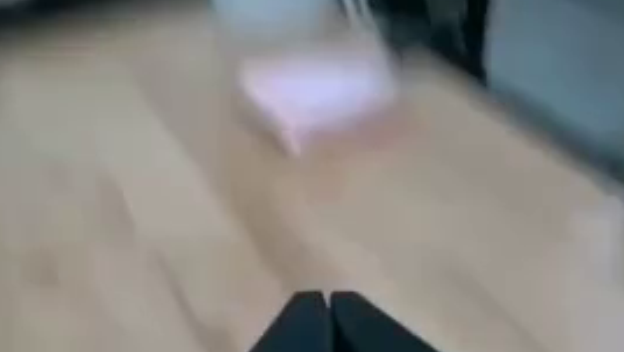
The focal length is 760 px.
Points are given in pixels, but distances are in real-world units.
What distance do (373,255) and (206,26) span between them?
277 mm

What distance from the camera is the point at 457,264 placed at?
1.175 ft

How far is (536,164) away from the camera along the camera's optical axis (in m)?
0.420

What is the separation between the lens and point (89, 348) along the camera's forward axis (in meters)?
0.319

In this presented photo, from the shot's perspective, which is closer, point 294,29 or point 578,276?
point 578,276

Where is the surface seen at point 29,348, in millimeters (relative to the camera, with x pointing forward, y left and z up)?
(319, 124, -75)

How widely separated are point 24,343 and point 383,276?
0.539ft

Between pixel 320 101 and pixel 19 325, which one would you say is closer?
pixel 19 325

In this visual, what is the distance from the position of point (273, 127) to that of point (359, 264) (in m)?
0.128

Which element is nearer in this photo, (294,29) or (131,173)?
(131,173)

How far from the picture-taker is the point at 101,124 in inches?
18.26

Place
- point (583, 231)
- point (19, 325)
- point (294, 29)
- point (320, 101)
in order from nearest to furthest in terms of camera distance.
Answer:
point (19, 325)
point (583, 231)
point (320, 101)
point (294, 29)

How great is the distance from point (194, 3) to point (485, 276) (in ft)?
1.180

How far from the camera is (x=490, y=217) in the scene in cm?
38.6

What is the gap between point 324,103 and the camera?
1.491ft

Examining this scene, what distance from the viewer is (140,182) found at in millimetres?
415

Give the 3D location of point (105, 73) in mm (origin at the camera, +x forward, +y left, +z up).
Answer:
(517, 144, 71)

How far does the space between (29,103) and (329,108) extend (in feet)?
0.658

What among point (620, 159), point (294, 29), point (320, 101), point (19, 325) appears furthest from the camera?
point (294, 29)

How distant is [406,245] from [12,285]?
191 mm

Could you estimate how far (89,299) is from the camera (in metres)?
0.344

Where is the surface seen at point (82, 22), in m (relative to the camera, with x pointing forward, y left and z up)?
(0.585, 0.182, 0.122)

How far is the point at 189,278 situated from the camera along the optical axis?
353mm
